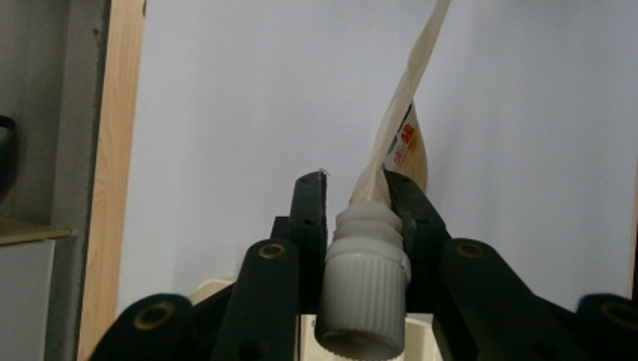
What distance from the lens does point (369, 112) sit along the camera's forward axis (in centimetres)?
30.2

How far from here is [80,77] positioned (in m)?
1.255

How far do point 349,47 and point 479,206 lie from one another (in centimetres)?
18.5

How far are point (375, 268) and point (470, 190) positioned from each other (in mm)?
228

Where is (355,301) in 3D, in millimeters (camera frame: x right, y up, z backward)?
(8, -26, -71)

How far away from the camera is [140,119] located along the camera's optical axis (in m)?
0.394

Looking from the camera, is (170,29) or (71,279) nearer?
(170,29)

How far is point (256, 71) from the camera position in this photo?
13.47 inches

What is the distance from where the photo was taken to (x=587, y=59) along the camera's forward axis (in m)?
0.245

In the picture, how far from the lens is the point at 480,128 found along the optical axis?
0.270 meters

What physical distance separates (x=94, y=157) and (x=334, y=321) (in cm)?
146.3

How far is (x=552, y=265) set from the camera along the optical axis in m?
0.252

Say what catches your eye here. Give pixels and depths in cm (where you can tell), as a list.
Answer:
- white ribbed spout (367, 218): 8.7 cm
- screw cap (363, 300): 7.1 cm
- pouch (404, 128)

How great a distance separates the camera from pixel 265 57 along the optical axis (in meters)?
0.339

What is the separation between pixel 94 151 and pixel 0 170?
500 mm

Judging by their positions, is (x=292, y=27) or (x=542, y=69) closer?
(x=542, y=69)

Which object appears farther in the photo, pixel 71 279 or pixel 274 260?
pixel 71 279

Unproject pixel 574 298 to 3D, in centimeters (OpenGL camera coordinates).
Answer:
(19.4, -9.0, -24.7)
